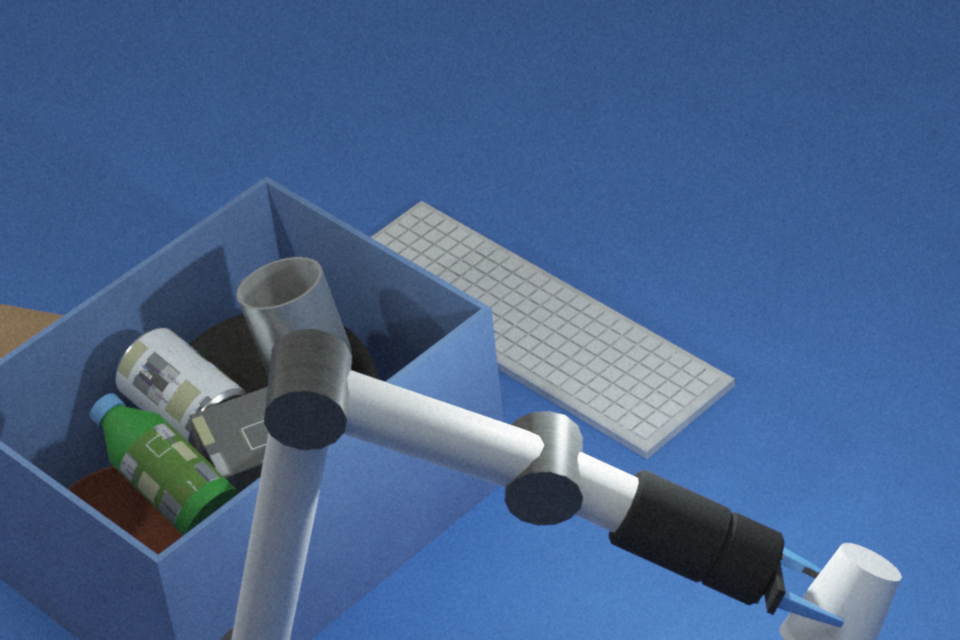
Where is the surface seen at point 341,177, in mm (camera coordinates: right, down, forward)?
(-151, -155, 2879)

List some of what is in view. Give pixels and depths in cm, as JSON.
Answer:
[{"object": "bottle", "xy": [161, 463], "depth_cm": 227.3}, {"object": "mug", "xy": [287, 303], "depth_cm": 236.8}]

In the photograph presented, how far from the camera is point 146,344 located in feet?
7.952

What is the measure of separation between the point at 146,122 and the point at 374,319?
1.886 ft

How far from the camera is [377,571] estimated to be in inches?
95.40

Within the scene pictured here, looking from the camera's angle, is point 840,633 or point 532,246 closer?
point 840,633

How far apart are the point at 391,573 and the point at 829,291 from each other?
1.844 feet

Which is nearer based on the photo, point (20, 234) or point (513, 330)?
point (513, 330)

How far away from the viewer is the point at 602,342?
103.55 inches

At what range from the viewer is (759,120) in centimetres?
289.3

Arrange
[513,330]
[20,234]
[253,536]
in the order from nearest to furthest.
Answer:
1. [253,536]
2. [513,330]
3. [20,234]

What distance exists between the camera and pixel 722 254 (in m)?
2.734

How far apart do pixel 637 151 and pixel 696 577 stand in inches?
35.69

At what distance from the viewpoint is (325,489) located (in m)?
2.306

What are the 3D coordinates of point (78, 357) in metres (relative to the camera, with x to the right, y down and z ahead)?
(-0.371, 0.035, 2.444)

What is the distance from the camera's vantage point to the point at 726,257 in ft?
8.957

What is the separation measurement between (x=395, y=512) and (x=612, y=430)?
25.5cm

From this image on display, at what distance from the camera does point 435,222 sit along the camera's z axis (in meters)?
2.783
